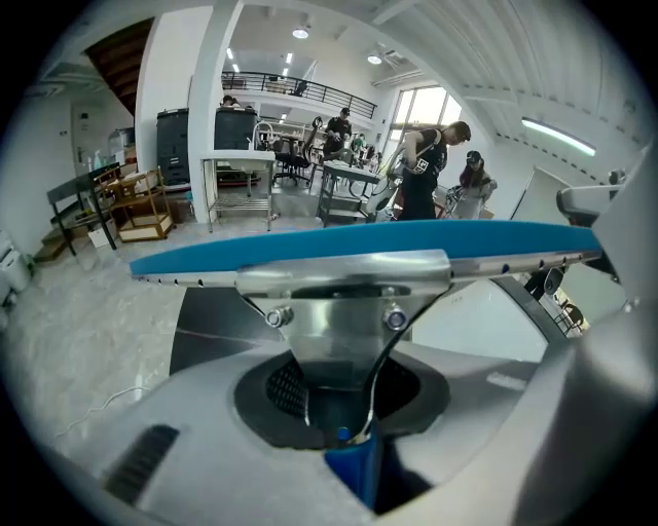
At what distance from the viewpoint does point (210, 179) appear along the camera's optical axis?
1312mm

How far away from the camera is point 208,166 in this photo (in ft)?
3.960

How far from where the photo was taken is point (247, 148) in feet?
5.065

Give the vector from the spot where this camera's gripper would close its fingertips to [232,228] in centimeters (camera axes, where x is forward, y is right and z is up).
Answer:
(142.0, -112.3, 40.5)

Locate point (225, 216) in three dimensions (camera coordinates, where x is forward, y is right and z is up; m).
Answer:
(1.703, -1.367, 0.558)

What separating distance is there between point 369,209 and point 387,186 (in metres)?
0.287

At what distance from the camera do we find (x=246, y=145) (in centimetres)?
151.2

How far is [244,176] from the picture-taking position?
5.868 ft

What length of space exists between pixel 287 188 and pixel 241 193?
691 millimetres

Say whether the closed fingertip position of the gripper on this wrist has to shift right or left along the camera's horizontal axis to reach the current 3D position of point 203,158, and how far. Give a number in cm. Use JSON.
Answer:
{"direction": "left", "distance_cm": 114.1}

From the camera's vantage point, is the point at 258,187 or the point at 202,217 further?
the point at 258,187

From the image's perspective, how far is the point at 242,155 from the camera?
3.793ft

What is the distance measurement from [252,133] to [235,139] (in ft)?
0.700

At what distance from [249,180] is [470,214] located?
8.262ft

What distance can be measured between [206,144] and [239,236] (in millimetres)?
1030

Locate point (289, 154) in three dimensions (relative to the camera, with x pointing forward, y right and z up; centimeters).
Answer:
(208.6, -68.4, 163.3)

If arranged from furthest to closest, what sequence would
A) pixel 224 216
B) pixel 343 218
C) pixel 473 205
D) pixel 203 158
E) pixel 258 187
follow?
1. pixel 343 218
2. pixel 258 187
3. pixel 224 216
4. pixel 473 205
5. pixel 203 158

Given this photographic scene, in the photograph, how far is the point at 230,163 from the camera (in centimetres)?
116.0

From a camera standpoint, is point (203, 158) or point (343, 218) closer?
point (203, 158)

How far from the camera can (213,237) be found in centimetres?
133.5

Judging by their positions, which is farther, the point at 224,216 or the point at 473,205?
the point at 224,216

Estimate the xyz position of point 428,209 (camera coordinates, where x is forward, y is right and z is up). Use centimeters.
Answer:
(113.5, 77.5, 42.2)

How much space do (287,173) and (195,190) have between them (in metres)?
1.512

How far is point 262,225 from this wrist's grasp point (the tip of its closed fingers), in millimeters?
1879

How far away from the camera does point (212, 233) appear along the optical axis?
54.39 inches

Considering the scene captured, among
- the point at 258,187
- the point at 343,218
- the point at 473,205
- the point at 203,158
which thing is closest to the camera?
the point at 203,158
